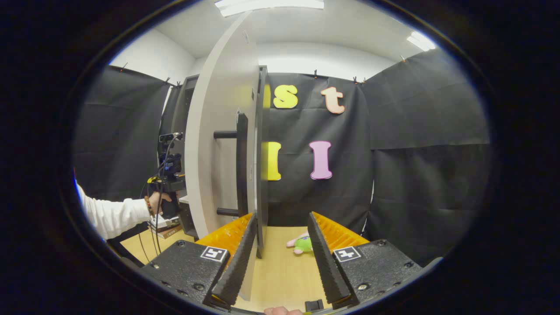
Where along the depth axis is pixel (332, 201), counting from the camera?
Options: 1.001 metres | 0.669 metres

1.001 metres

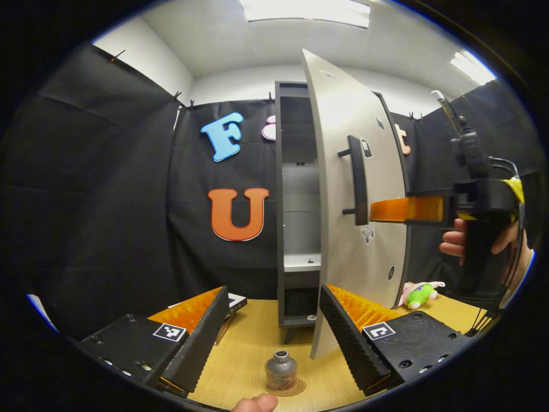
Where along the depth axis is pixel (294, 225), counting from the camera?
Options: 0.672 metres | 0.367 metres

0.672 metres

